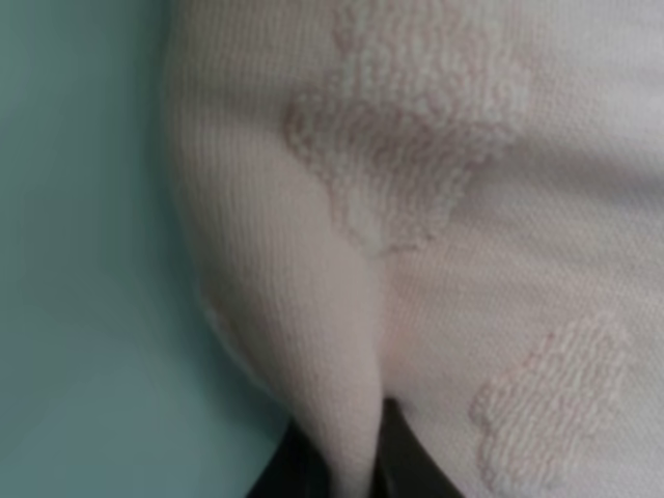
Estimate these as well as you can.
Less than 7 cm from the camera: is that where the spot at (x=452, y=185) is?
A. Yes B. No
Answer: B
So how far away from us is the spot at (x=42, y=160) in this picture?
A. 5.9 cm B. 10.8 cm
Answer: B
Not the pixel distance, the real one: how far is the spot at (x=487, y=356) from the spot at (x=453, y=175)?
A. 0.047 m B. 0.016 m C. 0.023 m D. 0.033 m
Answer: D
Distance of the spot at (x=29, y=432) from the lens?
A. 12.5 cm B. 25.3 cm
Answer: A
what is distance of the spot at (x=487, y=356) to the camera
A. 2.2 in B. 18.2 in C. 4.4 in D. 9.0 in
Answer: C
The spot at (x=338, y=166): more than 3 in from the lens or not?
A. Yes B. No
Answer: A
